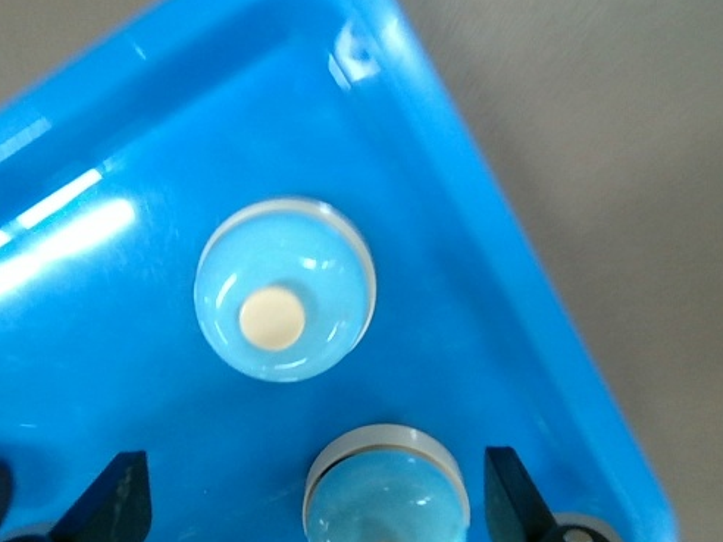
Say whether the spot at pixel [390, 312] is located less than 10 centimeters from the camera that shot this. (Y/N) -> N.
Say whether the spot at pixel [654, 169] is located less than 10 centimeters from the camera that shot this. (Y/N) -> N.
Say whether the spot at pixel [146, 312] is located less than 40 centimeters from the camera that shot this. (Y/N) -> Y.
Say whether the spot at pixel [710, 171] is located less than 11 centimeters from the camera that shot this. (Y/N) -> N.
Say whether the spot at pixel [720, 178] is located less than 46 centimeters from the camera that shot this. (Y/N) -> Y.
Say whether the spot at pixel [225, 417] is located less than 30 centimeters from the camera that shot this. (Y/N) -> Y.
